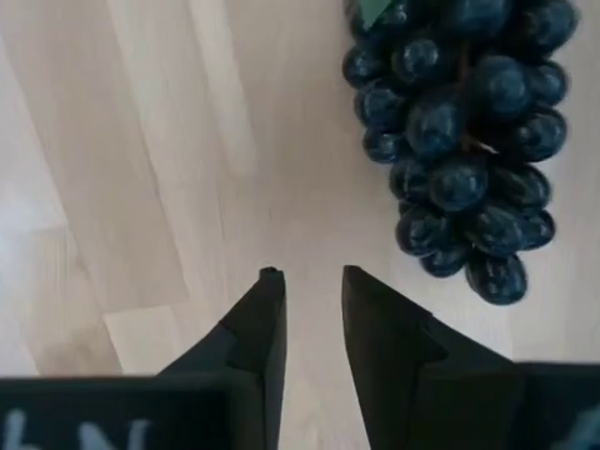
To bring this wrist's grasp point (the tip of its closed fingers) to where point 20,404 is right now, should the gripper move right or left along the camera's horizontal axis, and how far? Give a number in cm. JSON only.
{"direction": "left", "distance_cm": 2.7}

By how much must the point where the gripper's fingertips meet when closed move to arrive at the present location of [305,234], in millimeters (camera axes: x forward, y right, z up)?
(68, 0, 15)

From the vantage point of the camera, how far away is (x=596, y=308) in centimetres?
17.7

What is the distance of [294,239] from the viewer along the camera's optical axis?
0.586 feet

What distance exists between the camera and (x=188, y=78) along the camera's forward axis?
0.164 metres

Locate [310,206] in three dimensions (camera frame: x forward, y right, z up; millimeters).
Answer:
(174, 4, 8)

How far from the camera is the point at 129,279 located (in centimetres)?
19.0

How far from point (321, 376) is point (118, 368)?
0.343 feet

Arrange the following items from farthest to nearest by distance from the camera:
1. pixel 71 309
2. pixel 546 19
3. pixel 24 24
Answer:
pixel 71 309 > pixel 24 24 > pixel 546 19

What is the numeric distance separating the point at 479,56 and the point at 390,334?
89 millimetres

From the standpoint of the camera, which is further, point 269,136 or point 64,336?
point 64,336

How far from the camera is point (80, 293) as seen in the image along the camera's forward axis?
0.194 meters

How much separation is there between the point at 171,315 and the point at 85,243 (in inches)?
2.12

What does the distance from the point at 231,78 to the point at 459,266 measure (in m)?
0.112

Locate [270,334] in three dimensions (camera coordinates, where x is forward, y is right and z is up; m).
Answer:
(0.070, -0.005, -0.019)

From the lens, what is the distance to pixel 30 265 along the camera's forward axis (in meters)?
0.192

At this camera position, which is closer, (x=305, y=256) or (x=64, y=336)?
(x=305, y=256)

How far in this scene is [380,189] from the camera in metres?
0.170

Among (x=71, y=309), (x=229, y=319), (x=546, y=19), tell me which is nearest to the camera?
(x=229, y=319)

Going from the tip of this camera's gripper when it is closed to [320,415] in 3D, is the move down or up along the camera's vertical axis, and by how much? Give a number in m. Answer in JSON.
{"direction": "down", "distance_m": 0.075}

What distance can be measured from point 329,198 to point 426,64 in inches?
2.64

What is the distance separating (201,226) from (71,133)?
7.1 centimetres

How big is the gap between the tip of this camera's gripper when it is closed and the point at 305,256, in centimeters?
7.1

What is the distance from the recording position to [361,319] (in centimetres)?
8.9

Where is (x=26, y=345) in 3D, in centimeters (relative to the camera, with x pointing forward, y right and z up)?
(20.4, -14.5, -6.4)

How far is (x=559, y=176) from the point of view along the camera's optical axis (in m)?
0.164
